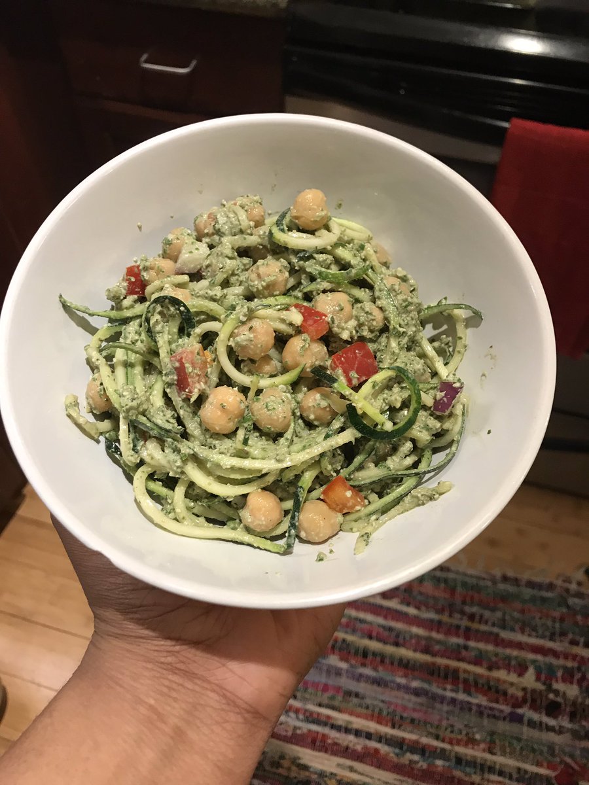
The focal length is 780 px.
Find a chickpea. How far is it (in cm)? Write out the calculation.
Position in the image: (223, 409)
Endpoints: (209, 430), (236, 390)
Apparent size = sqrt((236 - 209)^2 + (430 - 390)^2) = 48 px
Physical size ≈ 1.2 cm
Depth = focal length * physical size / apparent size = 780 * 1.2 / 48 = 19.5 cm
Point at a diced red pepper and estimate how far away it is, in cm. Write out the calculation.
Position in the image: (190, 369)
Endpoints: (188, 397), (192, 346)
Apparent size = sqrt((192 - 188)^2 + (397 - 346)^2) = 51 px
Physical size ≈ 1.3 cm
Depth = focal length * physical size / apparent size = 780 * 1.3 / 51 = 19.9 cm
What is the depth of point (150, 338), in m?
0.212
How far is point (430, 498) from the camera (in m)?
0.201
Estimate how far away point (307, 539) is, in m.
0.201
